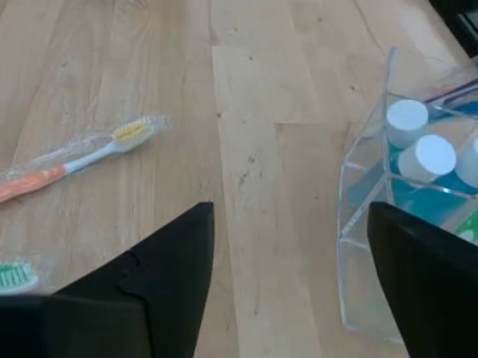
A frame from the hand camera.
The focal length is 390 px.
If only the gripper can be moved, which way, left or right, should it go in the camera image to line up with the wrapped orange toothbrush at (17, 189)?
=> left
Is a leftward sweep from the image centre the one that risks meeting the wrapped orange toothbrush at (17, 189)?
=> yes
Drag the organiser at (432, 189) horizontally toward the nearest side edge of the frame. Which of its sides is at the back, left or right?
=> left
